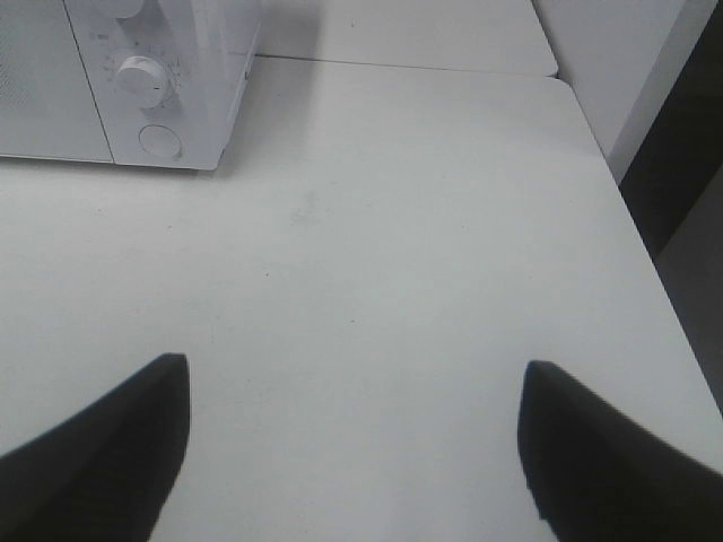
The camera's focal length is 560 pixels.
Operator: Need depth of the surface at x=348, y=316 from the camera. Tell me briefly.
Robot: It's roughly 435 mm from the lens.
Operator: At what distance from the camera does the surface at x=40, y=299 appear? Tell me briefly.
Robot: The depth is 431 mm.
Operator: Of the surface at x=385, y=235 and the surface at x=606, y=44, which has the smaller depth? Tell me briefly.
Robot: The surface at x=385, y=235.
Operator: Estimate depth: the surface at x=134, y=106. Tell me briefly.
Robot: Roughly 473 mm.
Operator: How much distance separates the camera from the surface at x=235, y=405? Tell me briefly.
Robot: I'd estimate 381 mm.
